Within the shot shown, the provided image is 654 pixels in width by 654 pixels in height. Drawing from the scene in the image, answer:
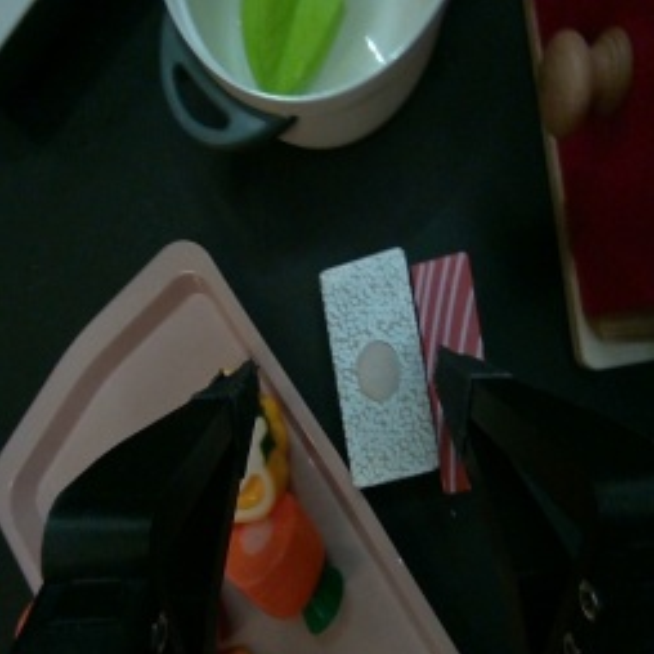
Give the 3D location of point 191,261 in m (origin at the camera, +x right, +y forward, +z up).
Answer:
(-0.062, 0.184, 0.022)

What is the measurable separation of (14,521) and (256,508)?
130 mm

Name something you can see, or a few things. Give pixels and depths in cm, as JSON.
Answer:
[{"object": "green sushi roll", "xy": [328, 606], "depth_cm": 16.4}, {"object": "pink tray", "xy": [114, 384], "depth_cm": 19.6}]

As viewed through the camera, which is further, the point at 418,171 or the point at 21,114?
the point at 21,114

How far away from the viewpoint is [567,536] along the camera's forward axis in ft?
0.524

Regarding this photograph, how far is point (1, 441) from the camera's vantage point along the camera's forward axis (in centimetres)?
20.4

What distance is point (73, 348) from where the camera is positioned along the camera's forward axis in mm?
193

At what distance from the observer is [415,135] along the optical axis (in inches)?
7.08

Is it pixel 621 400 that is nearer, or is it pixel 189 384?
pixel 621 400

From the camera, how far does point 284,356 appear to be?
183 mm

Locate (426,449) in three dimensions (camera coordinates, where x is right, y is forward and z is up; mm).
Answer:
(38, 154, -35)

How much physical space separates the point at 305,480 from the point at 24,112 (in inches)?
8.17

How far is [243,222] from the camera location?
19.0cm

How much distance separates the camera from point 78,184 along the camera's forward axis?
0.677 ft

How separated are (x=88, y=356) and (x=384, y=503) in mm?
146

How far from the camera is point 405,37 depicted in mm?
182

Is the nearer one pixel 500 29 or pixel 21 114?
pixel 500 29

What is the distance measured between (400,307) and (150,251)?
124mm
